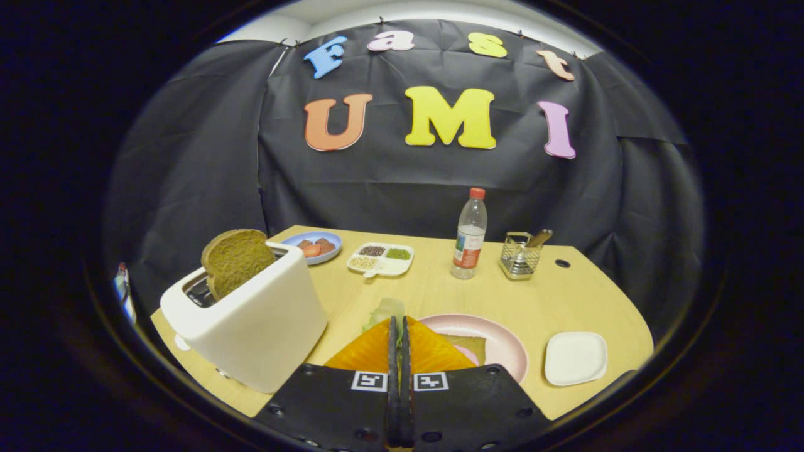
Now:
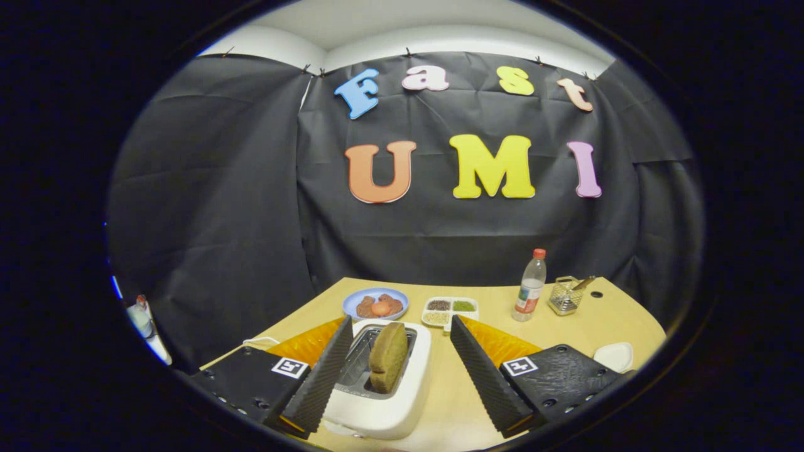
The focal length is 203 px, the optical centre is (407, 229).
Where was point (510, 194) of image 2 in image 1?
[467, 144]
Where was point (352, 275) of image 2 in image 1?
[303, 223]
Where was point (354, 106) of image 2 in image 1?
[319, 67]
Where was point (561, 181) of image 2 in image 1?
[528, 137]
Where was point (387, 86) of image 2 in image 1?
[353, 50]
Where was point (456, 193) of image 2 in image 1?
[408, 140]
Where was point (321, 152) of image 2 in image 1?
[283, 109]
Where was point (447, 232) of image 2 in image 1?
[396, 180]
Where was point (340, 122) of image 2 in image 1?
[305, 83]
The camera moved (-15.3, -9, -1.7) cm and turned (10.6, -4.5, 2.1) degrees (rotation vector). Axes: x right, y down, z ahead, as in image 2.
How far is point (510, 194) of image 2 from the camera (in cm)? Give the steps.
Same point in image 1: (467, 144)
Lens distortion: too large to triangulate
Depth by eye: about 76.2 cm
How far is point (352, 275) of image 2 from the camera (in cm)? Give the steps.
Same point in image 1: (303, 223)
Lens distortion: too large to triangulate
Depth by eye: about 92.9 cm
